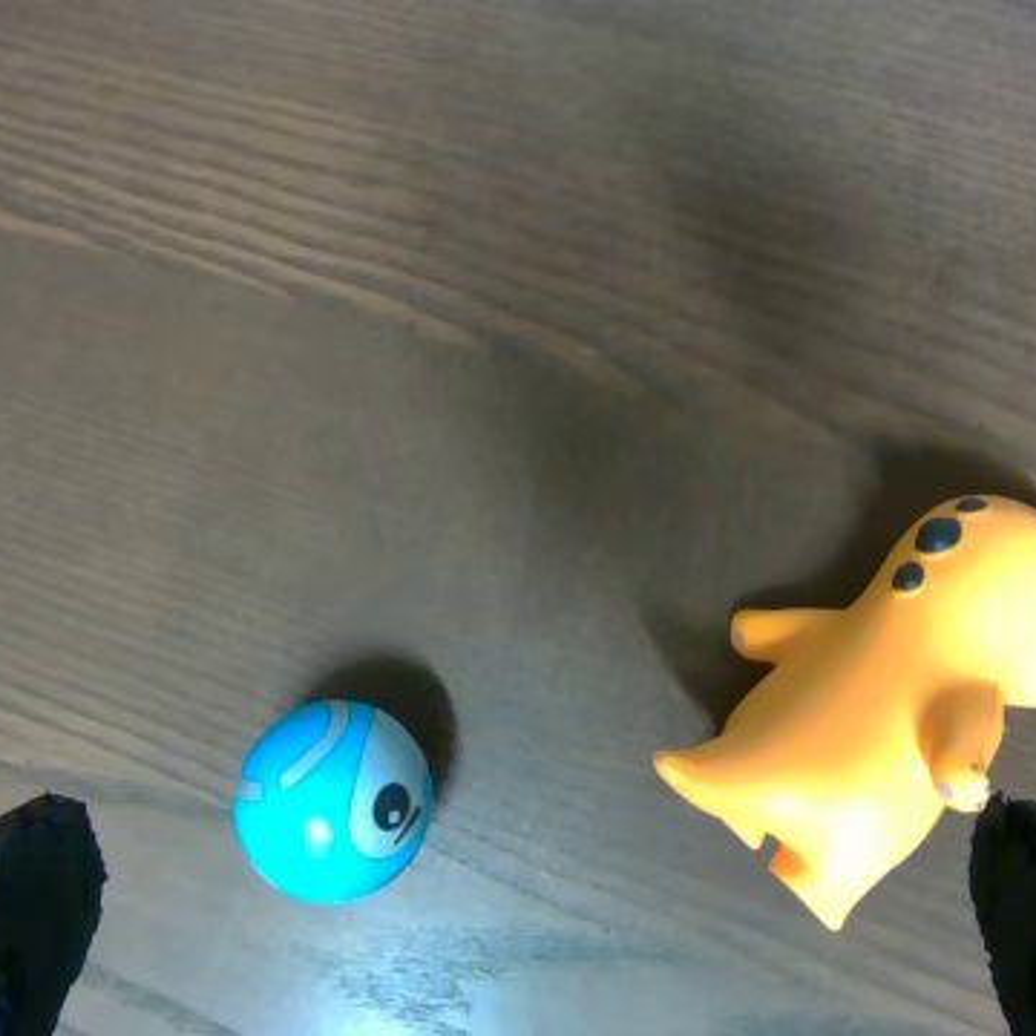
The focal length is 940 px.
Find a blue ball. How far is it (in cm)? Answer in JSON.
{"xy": [335, 798], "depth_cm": 26.1}
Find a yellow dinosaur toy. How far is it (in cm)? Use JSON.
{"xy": [907, 692], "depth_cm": 25.8}
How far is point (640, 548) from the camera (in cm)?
33.0
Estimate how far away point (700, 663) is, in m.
0.322
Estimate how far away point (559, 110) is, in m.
0.365
